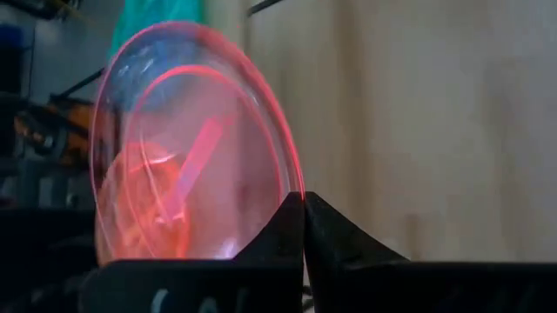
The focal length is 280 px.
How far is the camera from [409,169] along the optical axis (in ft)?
0.943

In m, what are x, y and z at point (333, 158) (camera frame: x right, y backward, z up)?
(0.063, -0.337, 0.002)

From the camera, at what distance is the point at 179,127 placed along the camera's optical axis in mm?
145

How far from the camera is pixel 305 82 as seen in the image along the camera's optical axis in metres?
0.376

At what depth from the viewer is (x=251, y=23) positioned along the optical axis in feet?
1.472

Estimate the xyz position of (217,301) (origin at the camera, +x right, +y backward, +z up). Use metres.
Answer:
(-0.008, -0.036, -0.018)

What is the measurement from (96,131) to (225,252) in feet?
0.350

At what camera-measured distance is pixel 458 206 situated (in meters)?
0.259

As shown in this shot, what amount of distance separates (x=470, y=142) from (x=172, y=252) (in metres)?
0.267

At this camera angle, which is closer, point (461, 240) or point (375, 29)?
point (461, 240)

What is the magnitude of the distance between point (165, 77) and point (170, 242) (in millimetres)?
87

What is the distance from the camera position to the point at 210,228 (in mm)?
143

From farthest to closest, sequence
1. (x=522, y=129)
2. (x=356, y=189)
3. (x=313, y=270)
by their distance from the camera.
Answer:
(x=356, y=189) > (x=522, y=129) > (x=313, y=270)

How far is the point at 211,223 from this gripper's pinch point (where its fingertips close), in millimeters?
57

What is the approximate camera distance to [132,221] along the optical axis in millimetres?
158

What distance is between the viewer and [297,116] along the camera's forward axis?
0.376 metres

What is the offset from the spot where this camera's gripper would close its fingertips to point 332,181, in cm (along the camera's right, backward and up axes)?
(5.2, -22.3, -0.6)

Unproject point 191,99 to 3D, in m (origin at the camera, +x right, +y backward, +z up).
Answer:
(-0.045, -0.141, 0.030)

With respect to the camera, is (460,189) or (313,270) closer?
(313,270)

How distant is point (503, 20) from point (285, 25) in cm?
25.8

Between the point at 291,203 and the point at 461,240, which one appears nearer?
the point at 291,203

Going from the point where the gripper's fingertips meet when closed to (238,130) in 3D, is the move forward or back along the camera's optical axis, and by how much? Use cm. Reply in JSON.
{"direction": "forward", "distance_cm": 2.3}

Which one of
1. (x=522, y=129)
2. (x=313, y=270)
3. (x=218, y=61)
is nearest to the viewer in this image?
(x=313, y=270)

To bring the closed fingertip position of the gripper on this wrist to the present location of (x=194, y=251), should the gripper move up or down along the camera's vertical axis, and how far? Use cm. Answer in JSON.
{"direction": "down", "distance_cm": 2.9}

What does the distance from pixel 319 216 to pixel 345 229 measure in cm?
1.0

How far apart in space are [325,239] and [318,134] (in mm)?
292

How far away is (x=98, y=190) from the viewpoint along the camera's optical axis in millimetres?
168
